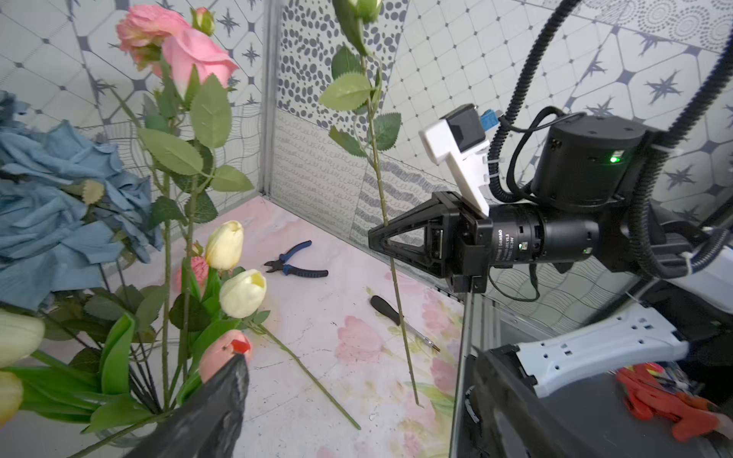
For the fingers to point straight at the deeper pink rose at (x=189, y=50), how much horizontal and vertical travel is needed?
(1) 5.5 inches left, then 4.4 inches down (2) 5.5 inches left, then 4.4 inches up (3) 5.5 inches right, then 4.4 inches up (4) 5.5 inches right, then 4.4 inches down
(2) 5.5 inches left, then 4.4 inches up
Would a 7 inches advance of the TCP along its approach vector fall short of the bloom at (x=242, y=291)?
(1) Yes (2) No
(2) No
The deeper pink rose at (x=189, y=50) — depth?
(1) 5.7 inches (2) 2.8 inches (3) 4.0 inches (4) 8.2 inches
(4) 8.2 inches
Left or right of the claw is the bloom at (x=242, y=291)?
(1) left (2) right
(1) left
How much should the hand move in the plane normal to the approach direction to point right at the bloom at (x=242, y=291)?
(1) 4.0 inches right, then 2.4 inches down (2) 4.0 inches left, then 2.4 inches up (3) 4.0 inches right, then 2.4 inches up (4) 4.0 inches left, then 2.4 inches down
(4) 4.0 inches left, then 2.4 inches down
